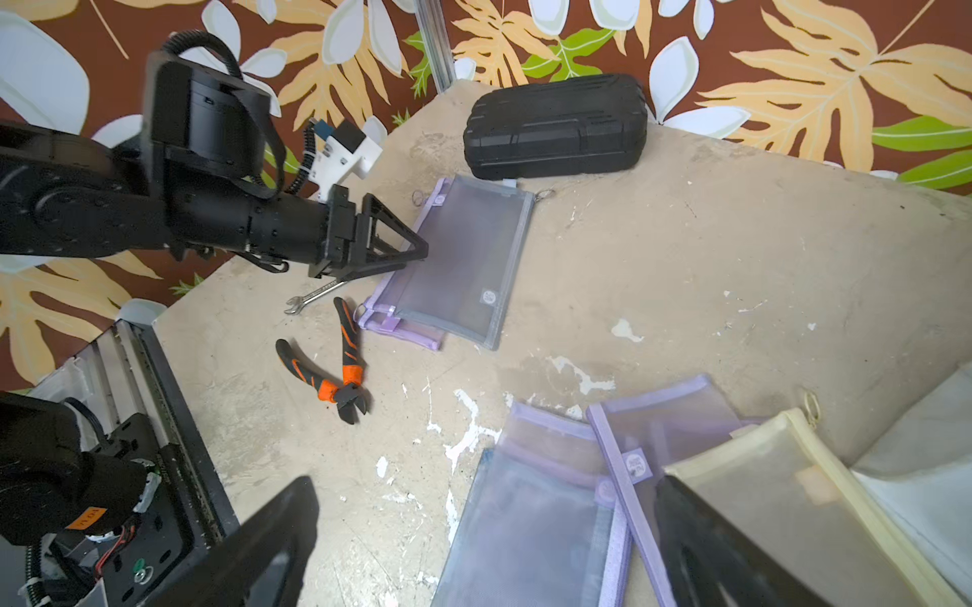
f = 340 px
<question>Treating the picture as a map oriented with north at the top, which is further south: the grey pouch seen at (469, 262) or the blue-grey pouch seen at (526, 530)?</question>
<answer>The blue-grey pouch</answer>
<question>Scanning the photo from top to bottom, do you reach the blue-grey pouch seen at (526, 530) before the grey pouch seen at (469, 262)?</question>
<answer>No</answer>
